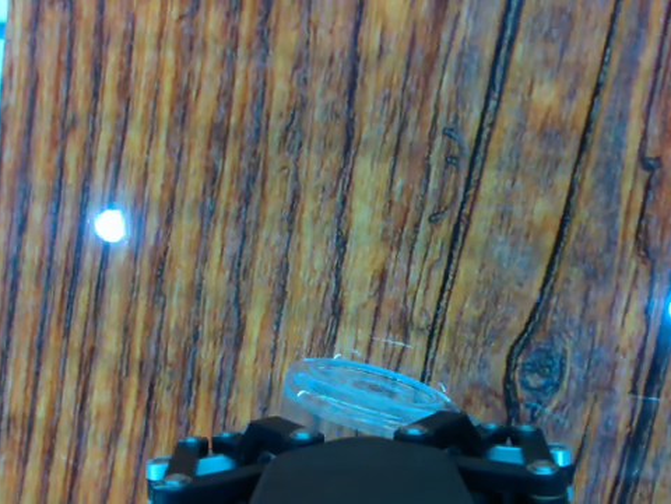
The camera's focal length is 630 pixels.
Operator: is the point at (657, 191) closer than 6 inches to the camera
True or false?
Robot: false
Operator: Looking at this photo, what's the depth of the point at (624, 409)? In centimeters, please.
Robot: Its depth is about 27.8 centimeters.
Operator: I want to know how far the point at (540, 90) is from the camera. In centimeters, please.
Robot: Estimated at 27.9 centimeters.
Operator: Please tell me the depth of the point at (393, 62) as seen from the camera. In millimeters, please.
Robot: The depth is 292 millimeters.
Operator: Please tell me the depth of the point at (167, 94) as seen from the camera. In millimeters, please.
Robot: I'd say 315 millimeters.
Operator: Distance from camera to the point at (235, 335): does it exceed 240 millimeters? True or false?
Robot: true
